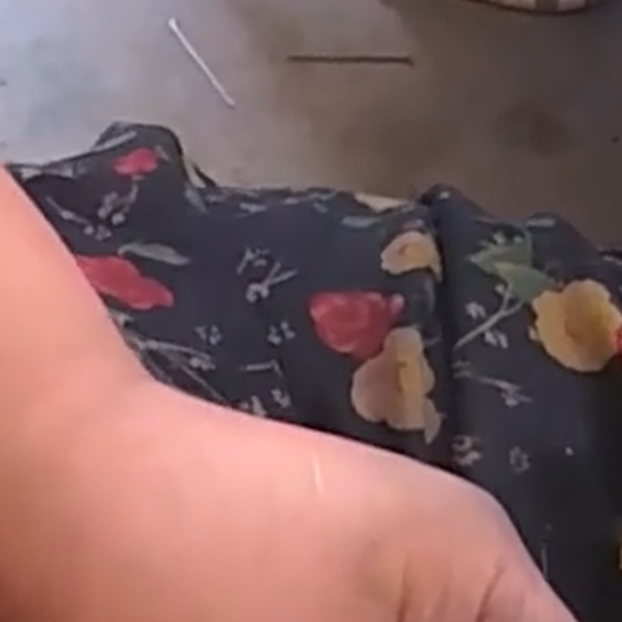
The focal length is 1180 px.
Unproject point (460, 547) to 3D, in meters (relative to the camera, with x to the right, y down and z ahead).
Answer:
(0.026, 0.041, 0.204)

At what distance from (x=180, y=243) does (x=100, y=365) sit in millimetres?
150

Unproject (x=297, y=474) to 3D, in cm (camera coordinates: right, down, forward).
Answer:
(-0.2, 2.8, 20.4)

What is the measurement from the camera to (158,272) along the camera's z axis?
35.3 cm

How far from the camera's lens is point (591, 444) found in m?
0.353

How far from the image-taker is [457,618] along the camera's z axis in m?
0.201

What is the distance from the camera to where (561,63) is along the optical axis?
990mm

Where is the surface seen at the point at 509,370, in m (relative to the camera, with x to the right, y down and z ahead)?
(0.061, 0.018, 0.360)

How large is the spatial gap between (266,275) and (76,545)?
185 mm

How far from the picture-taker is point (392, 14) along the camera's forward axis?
1.030 m

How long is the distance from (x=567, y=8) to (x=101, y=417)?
904mm

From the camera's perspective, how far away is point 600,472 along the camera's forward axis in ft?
1.142

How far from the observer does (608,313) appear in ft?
1.209

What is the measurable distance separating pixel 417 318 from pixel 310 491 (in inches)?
6.51

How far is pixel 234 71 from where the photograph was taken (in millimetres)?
1020

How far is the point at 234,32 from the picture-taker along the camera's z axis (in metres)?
1.029

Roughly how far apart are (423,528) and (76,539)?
0.057m
